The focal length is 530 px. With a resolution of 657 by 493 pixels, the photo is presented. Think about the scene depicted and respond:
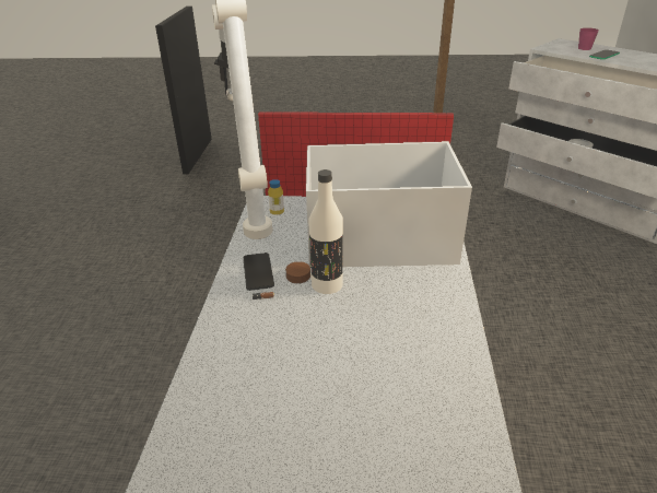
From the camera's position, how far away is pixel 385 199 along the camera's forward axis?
123.6 centimetres

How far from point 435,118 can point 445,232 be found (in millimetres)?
611

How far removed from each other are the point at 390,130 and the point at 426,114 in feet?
0.42

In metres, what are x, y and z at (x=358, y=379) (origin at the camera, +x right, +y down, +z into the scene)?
(0.057, 0.261, 1.041)

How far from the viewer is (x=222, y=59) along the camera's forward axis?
1564 millimetres

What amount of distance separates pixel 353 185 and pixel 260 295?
0.45 meters

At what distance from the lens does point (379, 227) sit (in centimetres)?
128.0

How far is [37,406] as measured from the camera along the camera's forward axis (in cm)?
183.4

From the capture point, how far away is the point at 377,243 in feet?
4.28

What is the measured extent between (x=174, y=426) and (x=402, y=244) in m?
0.67

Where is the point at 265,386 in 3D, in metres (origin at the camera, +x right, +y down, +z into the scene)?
(-0.124, 0.272, 1.028)

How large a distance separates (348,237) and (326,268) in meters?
0.12

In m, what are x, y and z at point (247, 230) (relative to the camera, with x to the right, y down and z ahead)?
(-0.222, -0.046, 1.440)

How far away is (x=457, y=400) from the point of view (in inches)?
39.31

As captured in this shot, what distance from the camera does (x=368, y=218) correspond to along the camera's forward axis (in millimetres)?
1264

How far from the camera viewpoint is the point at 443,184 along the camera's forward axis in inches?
58.32

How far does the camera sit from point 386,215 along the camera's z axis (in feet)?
4.14

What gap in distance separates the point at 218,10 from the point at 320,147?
0.42 m
